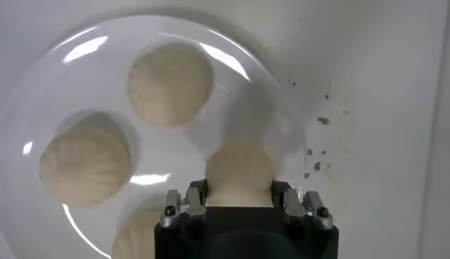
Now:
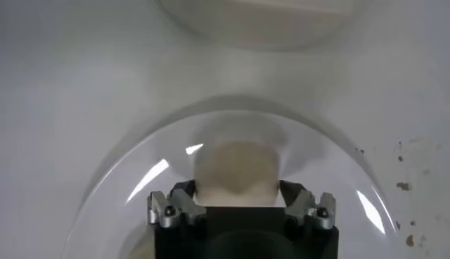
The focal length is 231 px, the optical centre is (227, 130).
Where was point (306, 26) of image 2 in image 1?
out of view
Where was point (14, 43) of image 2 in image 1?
out of view
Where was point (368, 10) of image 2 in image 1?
out of view
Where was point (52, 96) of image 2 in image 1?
out of view
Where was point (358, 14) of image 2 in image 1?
out of view
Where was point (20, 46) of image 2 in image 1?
out of view
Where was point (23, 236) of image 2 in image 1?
out of view
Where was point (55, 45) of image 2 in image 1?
out of view
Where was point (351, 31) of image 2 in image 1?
out of view
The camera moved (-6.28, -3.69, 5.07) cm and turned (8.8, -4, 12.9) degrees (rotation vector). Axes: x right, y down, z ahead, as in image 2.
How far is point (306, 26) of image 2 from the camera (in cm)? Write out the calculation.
Same point in image 1: out of view, so can't triangulate
Estimated depth ≈ 25.7 cm
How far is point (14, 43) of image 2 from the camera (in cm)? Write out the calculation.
Same point in image 1: out of view, so can't triangulate
Estimated depth ≈ 24.8 cm
